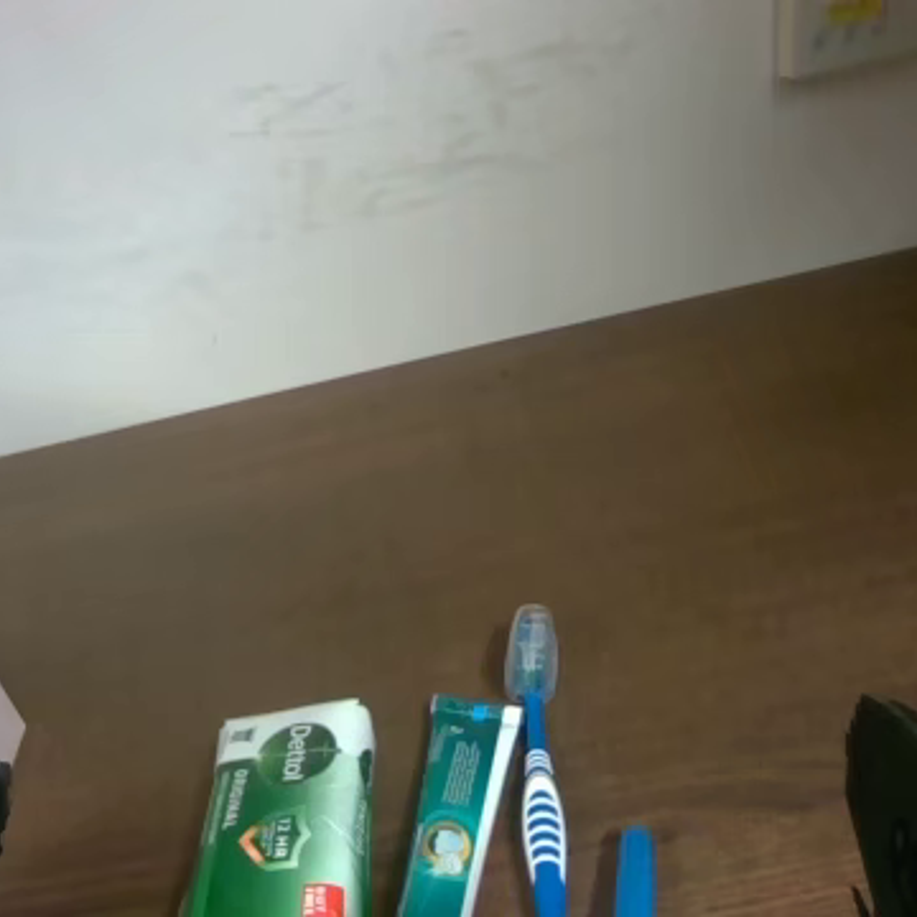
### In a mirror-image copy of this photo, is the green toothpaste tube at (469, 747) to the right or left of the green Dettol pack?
Left

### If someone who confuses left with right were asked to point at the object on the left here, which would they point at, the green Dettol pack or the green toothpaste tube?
The green toothpaste tube

